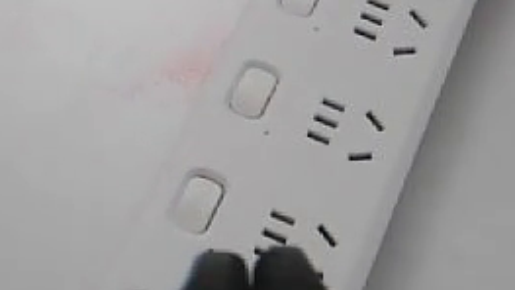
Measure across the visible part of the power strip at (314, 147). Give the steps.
Actual span ≈ 6.7 cm
Edges: (203, 90), (398, 190)
Apparent span = √((398 - 203)² + (190 - 90)²) = 219 px
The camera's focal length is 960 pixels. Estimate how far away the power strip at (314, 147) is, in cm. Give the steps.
Depth = focal length · actual span / apparent span = 960 · 6.7 / 219 = 29.4 cm
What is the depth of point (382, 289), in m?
0.312
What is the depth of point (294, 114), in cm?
29.6
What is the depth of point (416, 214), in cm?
32.4
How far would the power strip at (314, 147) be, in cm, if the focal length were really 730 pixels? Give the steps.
Depth = focal length · actual span / apparent span = 730 · 6.7 / 219 = 22.3 cm
